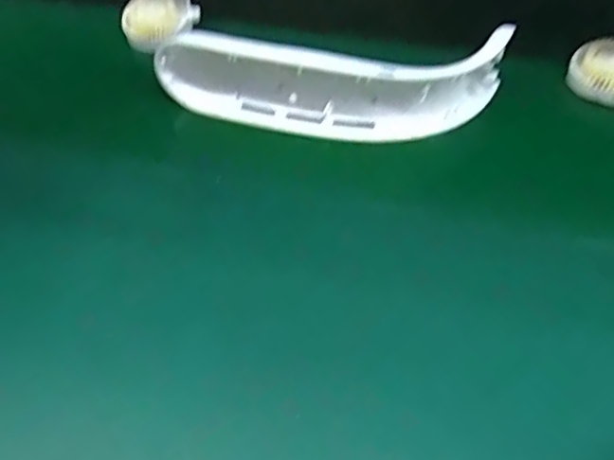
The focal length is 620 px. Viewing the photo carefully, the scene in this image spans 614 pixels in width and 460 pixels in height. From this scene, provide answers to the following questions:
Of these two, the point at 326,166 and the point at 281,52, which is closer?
the point at 281,52

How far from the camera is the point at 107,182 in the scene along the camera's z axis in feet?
1.314

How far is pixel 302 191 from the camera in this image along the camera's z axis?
415 mm

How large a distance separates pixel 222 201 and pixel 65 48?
150 millimetres

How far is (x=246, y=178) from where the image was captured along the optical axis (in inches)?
16.13

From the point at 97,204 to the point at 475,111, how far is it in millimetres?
245

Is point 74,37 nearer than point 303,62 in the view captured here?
No

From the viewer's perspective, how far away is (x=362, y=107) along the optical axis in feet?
1.181

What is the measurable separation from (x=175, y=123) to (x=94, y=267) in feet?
0.369

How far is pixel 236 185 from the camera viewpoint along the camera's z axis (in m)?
0.411

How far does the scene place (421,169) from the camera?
39.9 centimetres

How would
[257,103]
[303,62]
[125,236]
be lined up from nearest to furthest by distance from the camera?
[303,62] → [257,103] → [125,236]

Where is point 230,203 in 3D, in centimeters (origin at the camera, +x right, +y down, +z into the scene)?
(-5.1, -1.7, 41.4)

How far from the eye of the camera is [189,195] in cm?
40.8

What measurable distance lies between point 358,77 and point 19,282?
25.4 centimetres

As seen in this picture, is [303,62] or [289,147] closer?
[303,62]

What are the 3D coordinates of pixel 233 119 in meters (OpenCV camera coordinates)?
(-0.045, -0.068, 0.383)

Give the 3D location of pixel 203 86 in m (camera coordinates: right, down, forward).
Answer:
(-0.062, -0.086, 0.374)

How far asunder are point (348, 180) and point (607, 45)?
17.7cm

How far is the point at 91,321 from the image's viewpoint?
42.0 centimetres

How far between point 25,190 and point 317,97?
7.64 inches

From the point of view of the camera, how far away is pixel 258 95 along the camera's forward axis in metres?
0.373

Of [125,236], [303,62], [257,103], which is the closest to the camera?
[303,62]
